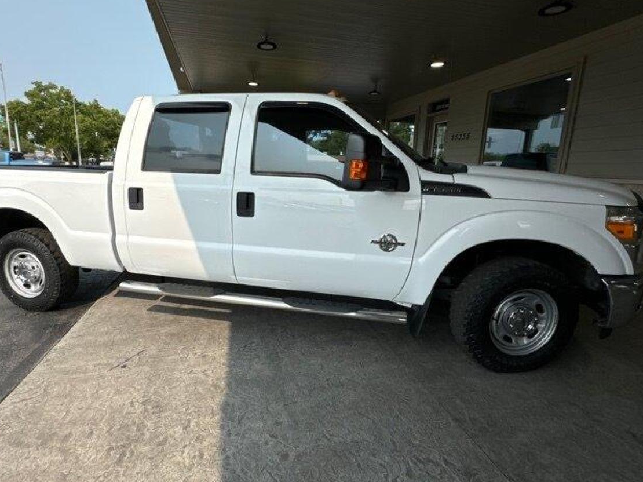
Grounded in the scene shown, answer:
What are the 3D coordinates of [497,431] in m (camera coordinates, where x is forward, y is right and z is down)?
(2.28, 1.06, 1.16)

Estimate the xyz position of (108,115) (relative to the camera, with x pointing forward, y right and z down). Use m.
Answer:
(41.74, -26.29, -15.39)

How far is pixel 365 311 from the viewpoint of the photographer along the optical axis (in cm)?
281

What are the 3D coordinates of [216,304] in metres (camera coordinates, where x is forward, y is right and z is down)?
(3.72, -1.12, 0.67)

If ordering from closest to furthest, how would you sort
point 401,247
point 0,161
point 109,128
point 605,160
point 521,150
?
point 401,247 < point 605,160 < point 521,150 < point 0,161 < point 109,128

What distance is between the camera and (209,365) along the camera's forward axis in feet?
8.95

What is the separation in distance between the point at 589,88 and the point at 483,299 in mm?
5779

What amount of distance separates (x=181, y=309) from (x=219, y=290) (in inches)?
29.5

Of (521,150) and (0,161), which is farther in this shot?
(0,161)

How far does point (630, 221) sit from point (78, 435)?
3788 millimetres

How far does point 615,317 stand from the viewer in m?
2.63

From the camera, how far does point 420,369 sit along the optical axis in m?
2.86

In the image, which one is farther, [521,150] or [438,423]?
[521,150]

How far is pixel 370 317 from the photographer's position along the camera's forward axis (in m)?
2.79

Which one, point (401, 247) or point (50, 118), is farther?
point (50, 118)

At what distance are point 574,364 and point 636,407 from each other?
508mm

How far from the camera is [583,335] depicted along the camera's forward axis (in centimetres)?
356

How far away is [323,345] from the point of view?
3133mm

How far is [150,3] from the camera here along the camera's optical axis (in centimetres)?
563

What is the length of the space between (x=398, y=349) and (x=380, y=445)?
1111 mm

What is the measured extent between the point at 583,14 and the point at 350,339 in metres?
6.16

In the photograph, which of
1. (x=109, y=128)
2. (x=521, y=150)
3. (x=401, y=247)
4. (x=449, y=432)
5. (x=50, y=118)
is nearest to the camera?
(x=449, y=432)

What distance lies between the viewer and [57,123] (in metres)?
32.6
